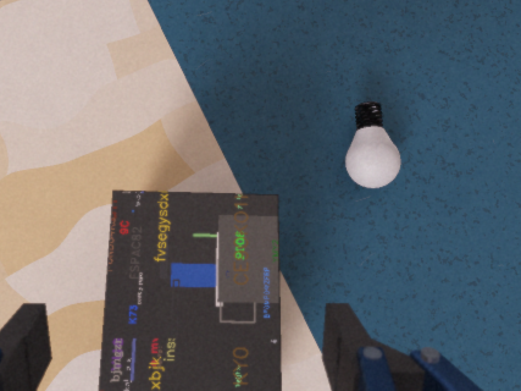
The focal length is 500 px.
To be in line with the bulb, the fingertips should slide 0.102 metres right.
Along the gripper's own axes, pixel [228, 215] is offset from the fingertips by 0.015 metres right, 0.008 metres up and 0.077 metres forward.
Pointing the fingers straight at pixel [441, 100] calls for a shift of 0.163 metres right and 0.041 metres up.
Comparing distances from the fingertips to pixel [491, 254] and to the box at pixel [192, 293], the shorter one belongs to the box.
The remaining forward travel before the fingers are even with the bulb is 0.148 metres.
The range from the camera to pixel [441, 100] is 0.341 metres.
